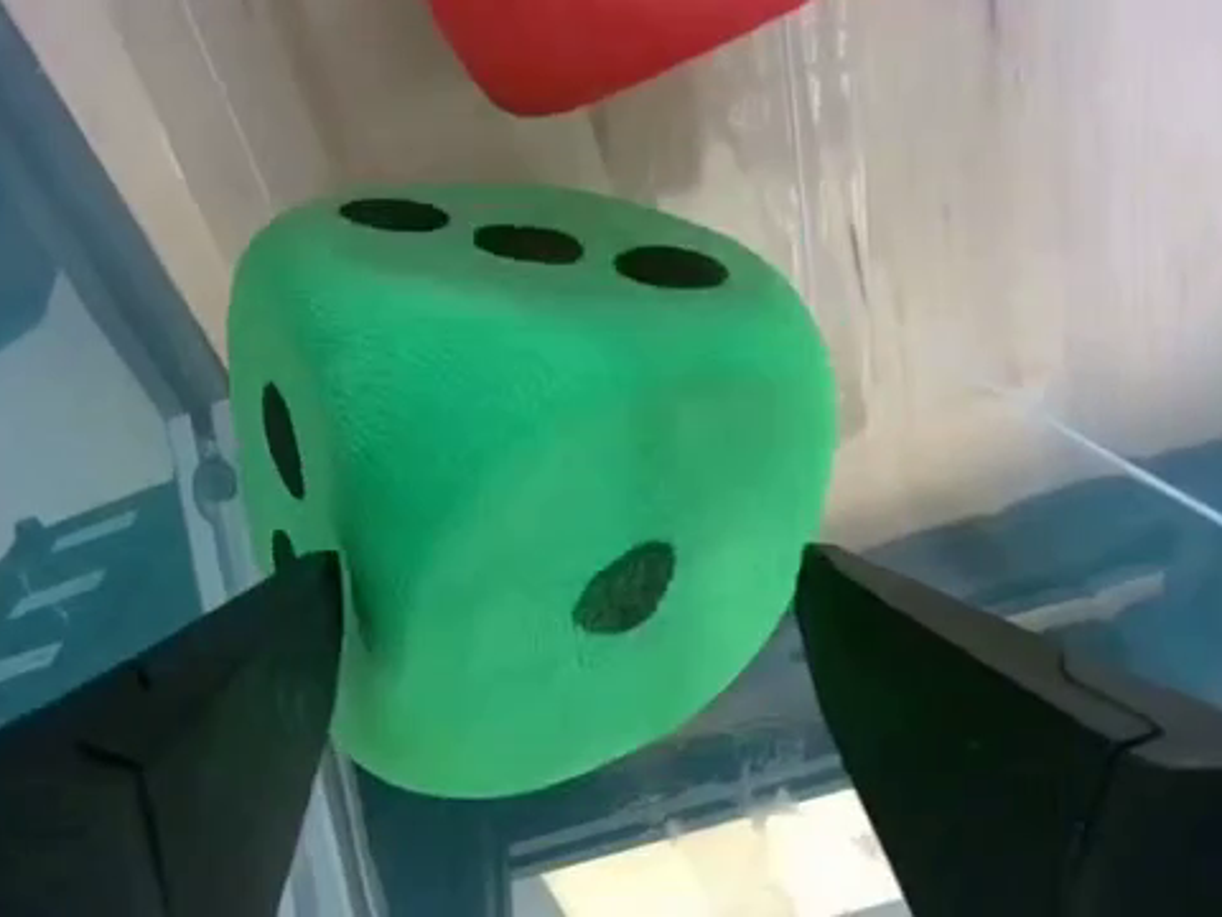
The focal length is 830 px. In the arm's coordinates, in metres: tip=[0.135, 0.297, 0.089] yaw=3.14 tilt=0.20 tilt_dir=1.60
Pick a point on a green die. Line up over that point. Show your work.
Green die: pixel (528, 485)
Spot straight below the gripper: (589, 596)
Offset right in the image: about -0.008 m
Offset up in the image: about 0.019 m
Image right, in the arm's axes = (cos(yaw), sin(yaw)) = (cos(3.14), sin(3.14)) = (-1.000, 0.002)
Image up, in the arm's axes = (-sin(yaw), cos(yaw)) = (-0.002, -1.000)
Move = offset right * image right + offset up * image up = -0.008 * (-1.000, 0.002) + 0.019 * (-0.002, -1.000) = (0.008, -0.019) m
Target = tip + move = (0.135, 0.297) + (0.008, -0.019) = (0.143, 0.278) m
Length of the move = sqrt(0.008^2 + (-0.019)^2) = 0.021 m
Lined up to begin with (within 0.02 m)? 0.021 >= 0.02, so no
